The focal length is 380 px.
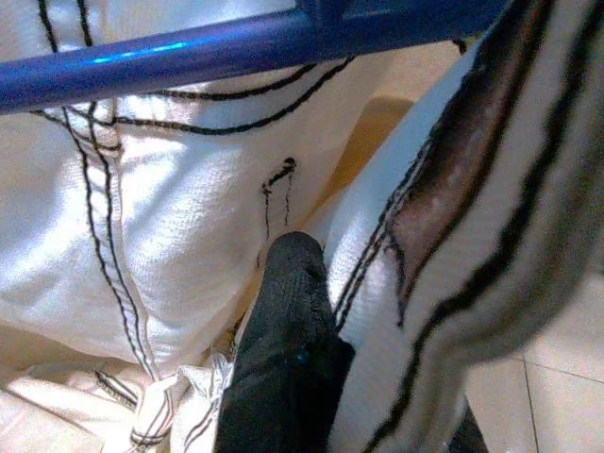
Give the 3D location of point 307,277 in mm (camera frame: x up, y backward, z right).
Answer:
(-11, -70, 1)

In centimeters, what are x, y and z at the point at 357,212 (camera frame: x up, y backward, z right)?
(0.1, -6.4, 0.9)

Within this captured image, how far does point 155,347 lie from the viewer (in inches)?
7.38

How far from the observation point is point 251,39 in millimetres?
74

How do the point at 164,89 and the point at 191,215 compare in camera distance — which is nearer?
the point at 164,89

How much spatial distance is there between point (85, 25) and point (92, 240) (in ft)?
0.24

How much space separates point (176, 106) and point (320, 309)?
5.8cm

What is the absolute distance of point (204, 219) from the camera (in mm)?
109

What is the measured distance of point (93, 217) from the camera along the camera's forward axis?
0.409 feet

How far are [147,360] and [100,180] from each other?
0.12m

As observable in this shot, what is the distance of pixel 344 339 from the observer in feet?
0.20

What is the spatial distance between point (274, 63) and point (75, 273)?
0.396 feet

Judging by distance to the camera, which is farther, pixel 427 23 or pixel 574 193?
pixel 427 23

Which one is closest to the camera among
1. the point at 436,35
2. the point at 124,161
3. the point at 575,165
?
the point at 575,165

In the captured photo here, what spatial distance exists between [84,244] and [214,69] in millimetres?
93

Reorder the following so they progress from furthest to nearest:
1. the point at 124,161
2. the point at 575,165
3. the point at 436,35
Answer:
the point at 124,161 > the point at 436,35 > the point at 575,165

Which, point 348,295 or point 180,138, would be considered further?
point 180,138

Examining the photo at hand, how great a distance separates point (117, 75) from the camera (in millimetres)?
76

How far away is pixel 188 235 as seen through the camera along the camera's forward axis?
11.4 cm

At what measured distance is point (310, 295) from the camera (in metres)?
0.07

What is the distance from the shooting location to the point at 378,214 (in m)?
0.06

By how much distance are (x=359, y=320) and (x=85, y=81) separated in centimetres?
7.1

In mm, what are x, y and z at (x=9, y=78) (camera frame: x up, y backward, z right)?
(29, -79, -61)
